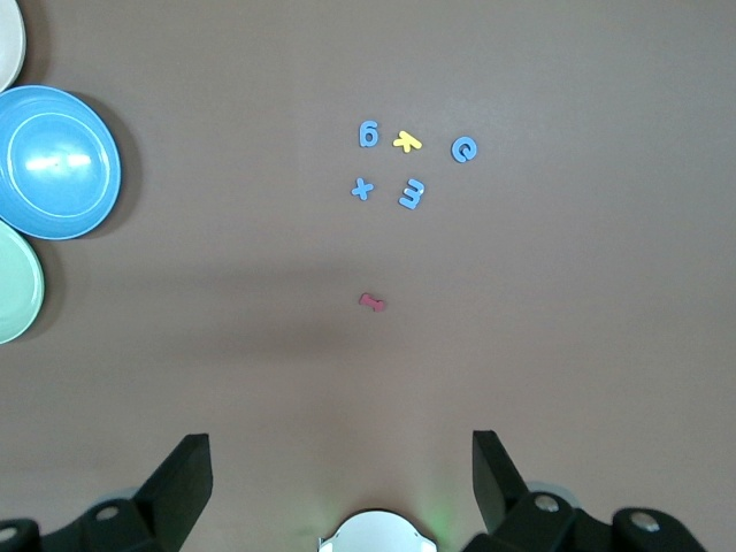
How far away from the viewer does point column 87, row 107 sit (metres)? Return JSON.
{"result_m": 0.564}
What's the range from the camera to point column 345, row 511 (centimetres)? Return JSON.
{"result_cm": 71.2}
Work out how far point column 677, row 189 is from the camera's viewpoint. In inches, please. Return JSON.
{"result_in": 23.4}
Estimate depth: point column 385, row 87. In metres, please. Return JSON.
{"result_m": 0.578}
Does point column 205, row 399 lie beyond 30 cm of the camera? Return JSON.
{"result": true}
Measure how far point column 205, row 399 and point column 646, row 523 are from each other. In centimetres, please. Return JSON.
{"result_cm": 67.3}
